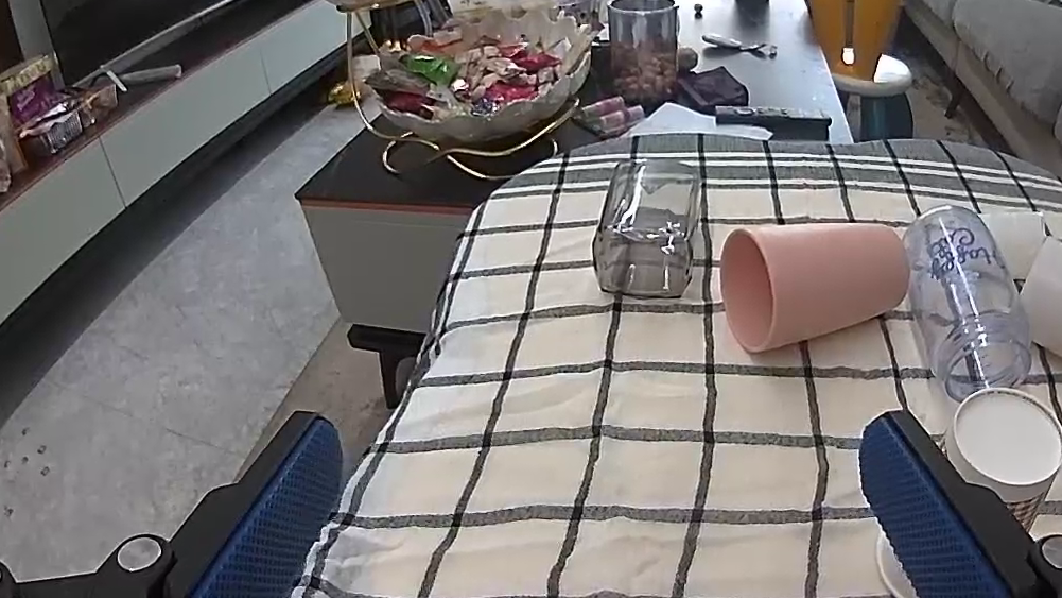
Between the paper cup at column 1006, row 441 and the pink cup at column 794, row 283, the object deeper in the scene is the pink cup.
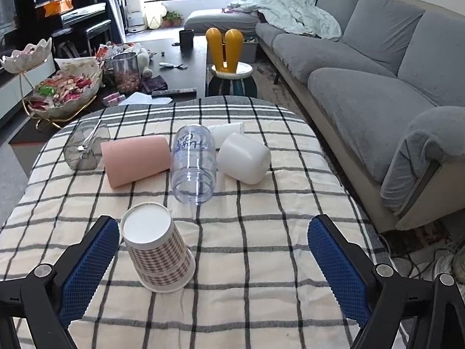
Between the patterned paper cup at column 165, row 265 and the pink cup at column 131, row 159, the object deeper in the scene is the pink cup.
